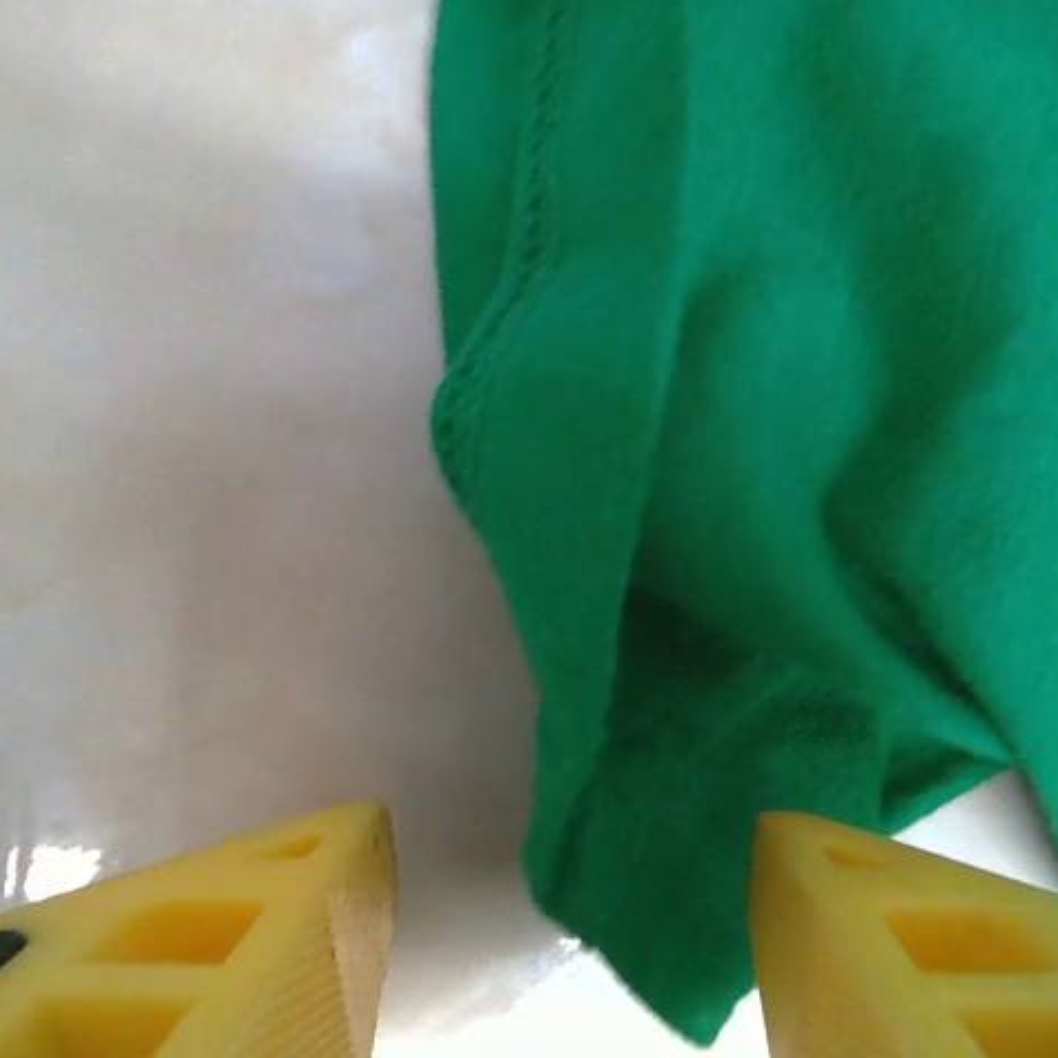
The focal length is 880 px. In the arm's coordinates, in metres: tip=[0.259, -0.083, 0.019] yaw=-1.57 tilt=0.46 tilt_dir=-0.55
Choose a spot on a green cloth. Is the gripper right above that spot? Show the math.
Green cloth: pixel (865, 410)
Spot straight below the gripper: (561, 830)
Gap right in the image ~ 0.039 m
Gap up in the image ~ 0.048 m
Image right, in the arm's axes = (cos(yaw), sin(yaw)) = (cos(-1.57), sin(-1.57)) = (0.001, -1.000)
Image up, in the arm's axes = (-sin(yaw), cos(yaw)) = (1.000, 0.001)
Move = gap right * image right + gap up * image up = 0.039 * (0.001, -1.000) + 0.048 * (1.000, 0.001) = (0.048, -0.039) m
Goal = tip + move = (0.259, -0.083) + (0.048, -0.039) = (0.307, -0.122) m
Length of the move = sqrt(0.048**2 + (-0.039)**2) = 0.062 m
Lined up (within 0.02 m)? 0.062 >= 0.02, so no
